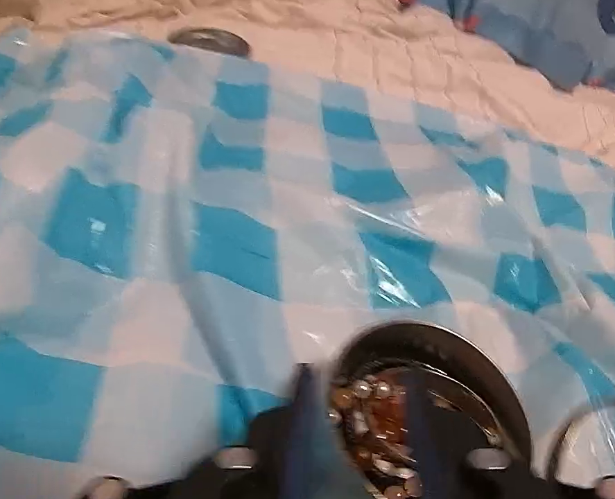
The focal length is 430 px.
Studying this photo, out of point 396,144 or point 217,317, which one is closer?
point 217,317

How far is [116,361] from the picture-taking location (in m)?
0.18

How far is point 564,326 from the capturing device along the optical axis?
26.2cm

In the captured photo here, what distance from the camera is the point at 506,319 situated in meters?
0.27

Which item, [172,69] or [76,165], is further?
[172,69]

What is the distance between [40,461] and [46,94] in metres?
0.29

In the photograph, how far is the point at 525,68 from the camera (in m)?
0.72

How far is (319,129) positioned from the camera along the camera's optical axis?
1.296 feet

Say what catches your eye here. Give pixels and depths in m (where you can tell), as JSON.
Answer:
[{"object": "bangle", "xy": [389, 417]}, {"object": "blue-checked plastic sheet", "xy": [80, 233], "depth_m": 0.204}, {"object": "round metal tin", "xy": [488, 373], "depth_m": 0.182}]

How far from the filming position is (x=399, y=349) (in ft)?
0.62

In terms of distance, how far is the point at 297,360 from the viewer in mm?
205

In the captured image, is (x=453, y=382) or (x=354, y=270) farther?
(x=354, y=270)

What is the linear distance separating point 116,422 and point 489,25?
0.95 meters

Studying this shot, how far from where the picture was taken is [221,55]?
1.394ft

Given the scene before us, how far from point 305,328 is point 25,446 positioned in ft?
0.49

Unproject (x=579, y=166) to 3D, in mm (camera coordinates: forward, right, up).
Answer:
(423, 317, 103)

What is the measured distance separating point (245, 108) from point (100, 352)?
10.68 inches

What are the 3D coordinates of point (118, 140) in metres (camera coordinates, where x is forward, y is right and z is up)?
(0.243, -0.119, 0.068)
